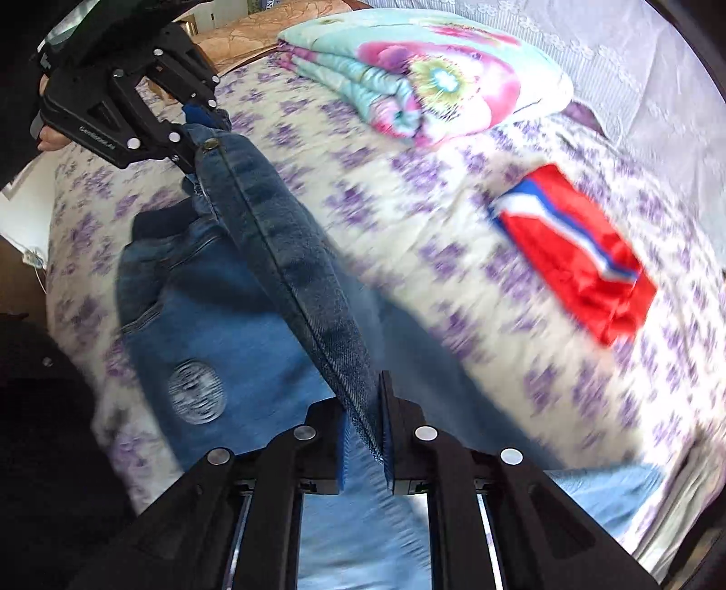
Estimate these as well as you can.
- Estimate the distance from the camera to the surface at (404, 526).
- 0.174m
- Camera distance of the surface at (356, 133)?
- 0.299m
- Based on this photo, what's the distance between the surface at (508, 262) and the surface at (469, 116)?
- 0.199m
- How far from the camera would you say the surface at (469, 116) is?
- 0.280m
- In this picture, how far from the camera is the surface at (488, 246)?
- 0.268m
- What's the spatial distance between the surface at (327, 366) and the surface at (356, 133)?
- 0.307m
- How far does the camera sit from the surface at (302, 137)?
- 0.297m
